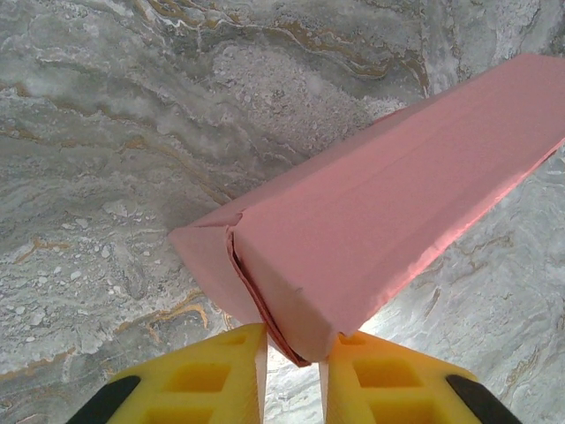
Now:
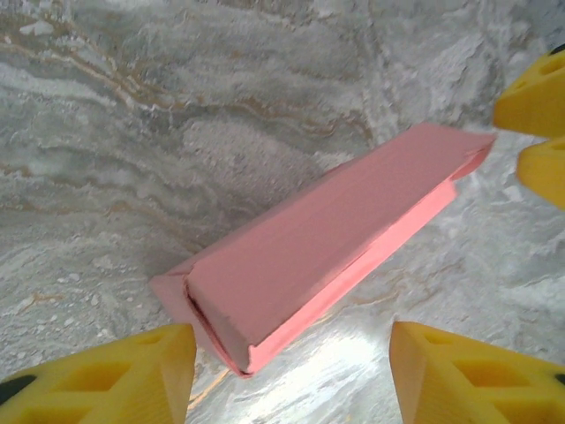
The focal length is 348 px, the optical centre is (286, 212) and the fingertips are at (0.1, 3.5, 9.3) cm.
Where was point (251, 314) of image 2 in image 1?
[333, 288]
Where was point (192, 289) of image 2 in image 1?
[240, 245]
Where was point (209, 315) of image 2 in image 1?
[263, 282]
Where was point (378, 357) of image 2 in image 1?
[415, 333]
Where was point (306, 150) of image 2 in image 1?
[354, 93]
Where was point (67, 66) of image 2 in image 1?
out of view
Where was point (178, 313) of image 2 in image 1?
[208, 274]
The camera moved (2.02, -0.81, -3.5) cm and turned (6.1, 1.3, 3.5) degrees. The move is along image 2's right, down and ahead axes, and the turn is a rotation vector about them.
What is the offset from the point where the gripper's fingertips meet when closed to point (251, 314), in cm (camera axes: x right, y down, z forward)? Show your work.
Match in image 1: (333, 288)
Lens distortion: small
With the camera's turn undone = (333, 288) rotated by (-6.1, -1.3, -3.5) degrees = (332, 325)
Disparity in x = 332 − 251 = 81 px
Pixels from centre = 332 − 286 = 46 px
Depth = (focal length × move right − pixels from centre × move ahead) ÷ disparity = (348 × 2.02 − 46 × (-3.5)) ÷ 81 = (702.96 − (-161)) ÷ 81 = 863.96 ÷ 81 = 10.7 cm
Right of the camera = (x − centre x) × depth ÷ focal length = (251 − 286) × 10.7 ÷ 348 = -1.1 cm
Down from the camera = (y − centre y) × depth ÷ focal length = (314 − 212) × 10.7 ÷ 348 = 3.1 cm
Offset = (right, down, depth) − fingertips = (-1.1, 3.1, 10.7) − (0.1, 3.5, 9.3) = (-1.2, -0.4, 1.4) cm
Would closing now pinch that exact spot? maybe
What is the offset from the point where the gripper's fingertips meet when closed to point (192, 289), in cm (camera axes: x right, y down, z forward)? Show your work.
Match in image 1: (240, 245)
Lens distortion: small
With the camera's turn undone = (240, 245) rotated by (-6.1, -1.3, -3.5) degrees = (234, 286)
Disparity in x = 234 − 192 = 42 px
Pixels from centre = 234 − 286 = -52 px
Depth = (focal length × move right − pixels from centre × move ahead) ÷ disparity = (348 × 2.02 − (-52) × (-3.5)) ÷ 42 = (702.96 − 182) ÷ 42 = 520.96 ÷ 42 = 12.4 cm
Right of the camera = (x − centre x) × depth ÷ focal length = (192 − 286) × 12.4 ÷ 348 = -3.3 cm
Down from the camera = (y − centre y) × depth ÷ focal length = (289 − 212) × 12.4 ÷ 348 = 2.7 cm
Offset = (right, down, depth) − fingertips = (-3.3, 2.7, 12.4) − (0.1, 3.5, 9.3) = (-3.4, -0.8, 3.1) cm
Would closing now pinch that exact spot? no
